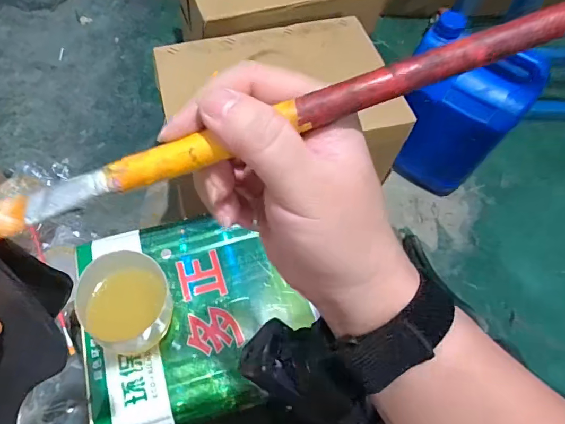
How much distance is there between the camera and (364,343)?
0.19m

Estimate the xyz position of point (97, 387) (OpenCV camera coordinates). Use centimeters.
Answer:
(-19.7, 18.6, 42.4)

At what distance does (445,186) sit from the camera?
0.83 m

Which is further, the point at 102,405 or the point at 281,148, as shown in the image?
the point at 102,405

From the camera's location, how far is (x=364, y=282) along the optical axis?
0.18m

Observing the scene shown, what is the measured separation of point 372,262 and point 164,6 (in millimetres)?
1107

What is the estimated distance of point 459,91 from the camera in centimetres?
67.4

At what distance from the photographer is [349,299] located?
186mm

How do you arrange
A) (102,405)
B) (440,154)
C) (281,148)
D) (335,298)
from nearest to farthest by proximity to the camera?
1. (281,148)
2. (335,298)
3. (102,405)
4. (440,154)

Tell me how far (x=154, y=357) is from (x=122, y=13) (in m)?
0.94

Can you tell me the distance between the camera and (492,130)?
69.3 cm

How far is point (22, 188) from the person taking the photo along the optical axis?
664mm

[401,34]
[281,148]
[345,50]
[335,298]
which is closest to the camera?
[281,148]

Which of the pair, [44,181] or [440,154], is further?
[440,154]

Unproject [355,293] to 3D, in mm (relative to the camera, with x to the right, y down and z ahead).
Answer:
(30, 34, 184)

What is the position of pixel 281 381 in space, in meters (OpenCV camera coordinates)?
(-0.002, 0.083, 0.209)

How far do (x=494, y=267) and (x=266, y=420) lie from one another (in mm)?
490

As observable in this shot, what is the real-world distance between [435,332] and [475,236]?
71.8cm

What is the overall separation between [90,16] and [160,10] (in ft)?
0.60

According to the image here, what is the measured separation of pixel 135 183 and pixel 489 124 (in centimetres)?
65.0

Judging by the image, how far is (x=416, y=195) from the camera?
0.84 meters

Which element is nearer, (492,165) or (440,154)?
(440,154)

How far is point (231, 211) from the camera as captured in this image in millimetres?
190
